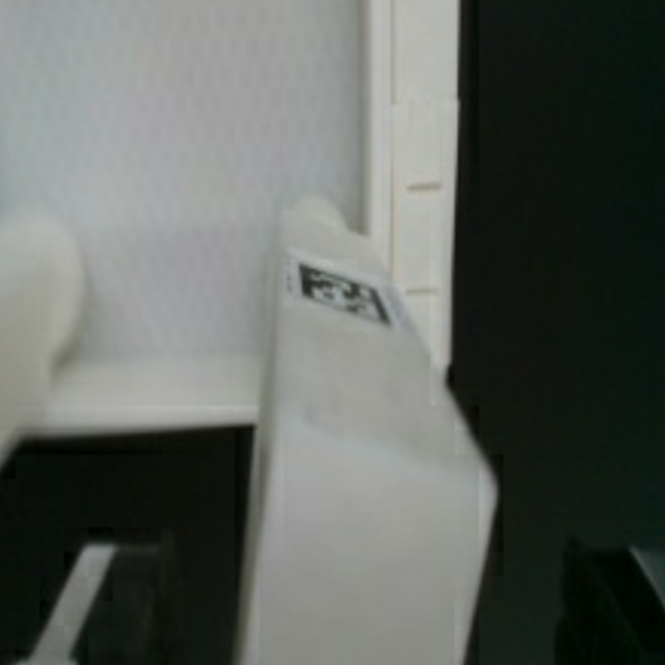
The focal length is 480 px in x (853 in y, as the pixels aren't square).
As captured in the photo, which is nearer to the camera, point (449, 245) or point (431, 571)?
point (431, 571)

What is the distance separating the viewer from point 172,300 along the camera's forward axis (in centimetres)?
18.5

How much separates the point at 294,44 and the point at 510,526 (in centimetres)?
14.9

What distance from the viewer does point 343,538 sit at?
6.5 centimetres

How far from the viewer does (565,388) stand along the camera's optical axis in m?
0.21

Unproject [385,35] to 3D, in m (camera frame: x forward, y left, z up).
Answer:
(0.151, -0.017, 0.053)

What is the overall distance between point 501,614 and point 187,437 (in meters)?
0.15

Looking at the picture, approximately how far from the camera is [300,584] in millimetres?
66

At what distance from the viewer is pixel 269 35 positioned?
0.17m

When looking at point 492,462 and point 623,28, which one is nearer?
point 623,28

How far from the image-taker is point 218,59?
6.77 inches

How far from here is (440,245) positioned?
162 mm

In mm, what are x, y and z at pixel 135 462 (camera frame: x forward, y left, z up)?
(199, 81, -30)

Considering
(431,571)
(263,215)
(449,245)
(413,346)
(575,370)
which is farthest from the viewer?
(575,370)

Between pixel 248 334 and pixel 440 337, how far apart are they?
7.4 cm

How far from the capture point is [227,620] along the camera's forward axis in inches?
8.49

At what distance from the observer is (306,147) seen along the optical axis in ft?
0.59

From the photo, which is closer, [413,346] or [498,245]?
[413,346]

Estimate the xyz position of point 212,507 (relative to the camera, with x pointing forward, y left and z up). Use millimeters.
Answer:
(206, 51, -42)

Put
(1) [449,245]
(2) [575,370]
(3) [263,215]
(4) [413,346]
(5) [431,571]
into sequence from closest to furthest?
(5) [431,571]
(4) [413,346]
(1) [449,245]
(3) [263,215]
(2) [575,370]

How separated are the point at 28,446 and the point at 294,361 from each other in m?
0.17

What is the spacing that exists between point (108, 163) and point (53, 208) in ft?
0.07

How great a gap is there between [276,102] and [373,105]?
0.132ft
